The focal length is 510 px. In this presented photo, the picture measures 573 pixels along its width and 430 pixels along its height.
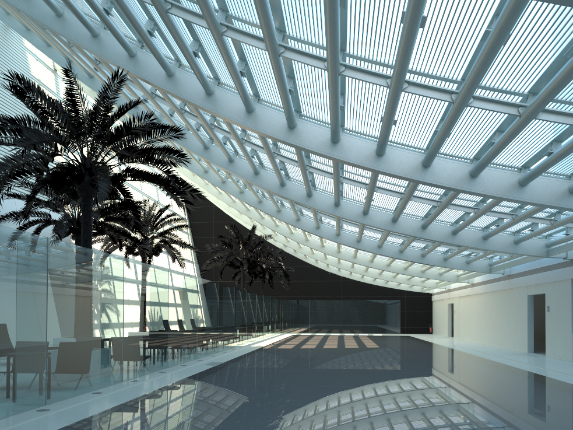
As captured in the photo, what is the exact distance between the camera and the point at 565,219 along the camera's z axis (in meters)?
12.4

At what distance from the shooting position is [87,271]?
9.29 metres

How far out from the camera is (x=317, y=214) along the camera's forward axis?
20011 millimetres

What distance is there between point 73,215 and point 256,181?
6.32 meters

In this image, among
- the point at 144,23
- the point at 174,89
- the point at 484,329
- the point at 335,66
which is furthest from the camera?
the point at 484,329

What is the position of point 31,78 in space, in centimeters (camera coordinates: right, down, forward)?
(-1085, -568, 2306)

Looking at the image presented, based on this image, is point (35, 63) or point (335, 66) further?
point (35, 63)

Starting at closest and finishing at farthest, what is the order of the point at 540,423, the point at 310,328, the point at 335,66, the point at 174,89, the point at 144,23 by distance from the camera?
the point at 540,423 → the point at 335,66 → the point at 144,23 → the point at 174,89 → the point at 310,328

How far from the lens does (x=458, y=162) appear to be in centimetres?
1052

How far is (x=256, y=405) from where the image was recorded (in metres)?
7.89

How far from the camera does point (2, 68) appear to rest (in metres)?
21.0

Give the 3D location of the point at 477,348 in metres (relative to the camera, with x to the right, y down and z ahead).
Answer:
(8.43, 5.81, 21.69)

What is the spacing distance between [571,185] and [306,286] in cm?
3182

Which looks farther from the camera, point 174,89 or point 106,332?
point 174,89

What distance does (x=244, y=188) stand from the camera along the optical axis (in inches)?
932

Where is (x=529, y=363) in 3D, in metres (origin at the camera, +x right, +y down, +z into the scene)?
(7.44, 4.47, 14.96)

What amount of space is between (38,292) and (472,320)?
2480 centimetres

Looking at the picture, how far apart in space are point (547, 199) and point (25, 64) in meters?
21.4

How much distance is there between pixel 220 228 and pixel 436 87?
36.0 m

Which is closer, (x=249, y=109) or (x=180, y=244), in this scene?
(x=249, y=109)

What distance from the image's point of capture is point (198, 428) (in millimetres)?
6238

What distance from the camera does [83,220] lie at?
38.4 feet

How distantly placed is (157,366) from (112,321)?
2.86 meters
